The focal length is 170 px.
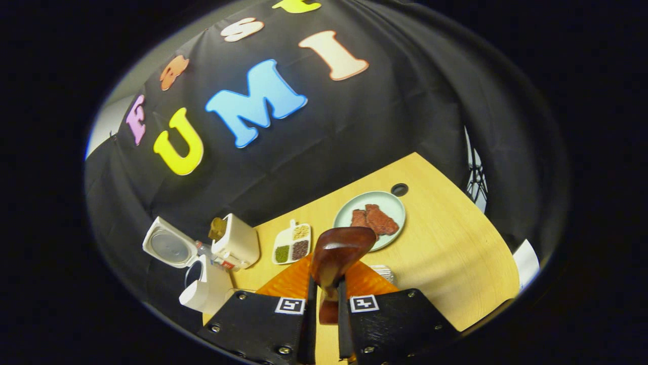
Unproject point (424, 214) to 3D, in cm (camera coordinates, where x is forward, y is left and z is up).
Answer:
(33.7, -24.5, -7.6)

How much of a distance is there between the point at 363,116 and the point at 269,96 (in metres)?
0.367

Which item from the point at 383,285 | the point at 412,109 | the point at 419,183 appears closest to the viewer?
the point at 383,285

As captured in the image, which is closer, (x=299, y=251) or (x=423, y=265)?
(x=423, y=265)

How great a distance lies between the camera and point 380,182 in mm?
502

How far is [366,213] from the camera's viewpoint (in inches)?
16.30

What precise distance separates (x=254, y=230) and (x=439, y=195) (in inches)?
27.09

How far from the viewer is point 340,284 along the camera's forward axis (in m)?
0.089

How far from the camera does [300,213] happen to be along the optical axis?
59.3 cm

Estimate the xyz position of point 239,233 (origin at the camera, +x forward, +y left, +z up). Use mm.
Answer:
(502, 308, -193)

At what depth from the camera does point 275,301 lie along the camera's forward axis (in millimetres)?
62

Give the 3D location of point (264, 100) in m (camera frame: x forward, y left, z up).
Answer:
(0.506, 0.231, 0.374)

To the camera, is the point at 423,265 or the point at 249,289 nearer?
the point at 423,265

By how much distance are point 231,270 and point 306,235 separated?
0.425 meters

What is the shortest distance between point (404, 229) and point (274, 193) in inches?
21.69

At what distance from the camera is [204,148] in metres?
0.549

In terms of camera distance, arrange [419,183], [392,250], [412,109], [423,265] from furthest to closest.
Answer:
[412,109] > [419,183] > [392,250] > [423,265]

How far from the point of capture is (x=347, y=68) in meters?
0.451

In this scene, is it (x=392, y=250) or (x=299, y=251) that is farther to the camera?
(x=299, y=251)

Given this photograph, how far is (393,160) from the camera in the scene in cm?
63.3

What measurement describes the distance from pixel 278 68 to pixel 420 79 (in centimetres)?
55.6

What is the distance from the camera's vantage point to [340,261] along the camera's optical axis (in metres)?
0.079

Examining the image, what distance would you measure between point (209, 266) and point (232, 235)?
182 mm
